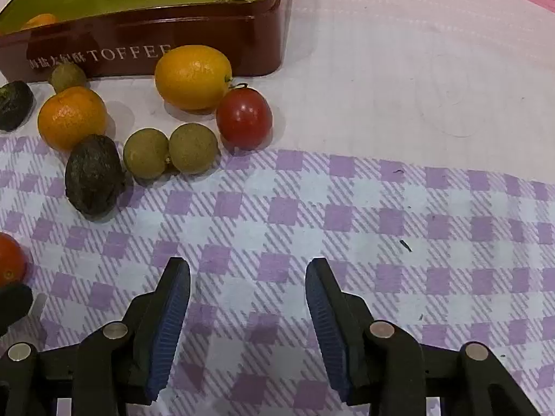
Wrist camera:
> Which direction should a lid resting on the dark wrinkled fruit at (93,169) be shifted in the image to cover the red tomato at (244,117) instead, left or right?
Right
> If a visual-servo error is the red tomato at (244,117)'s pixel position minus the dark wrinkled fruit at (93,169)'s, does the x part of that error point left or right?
Right
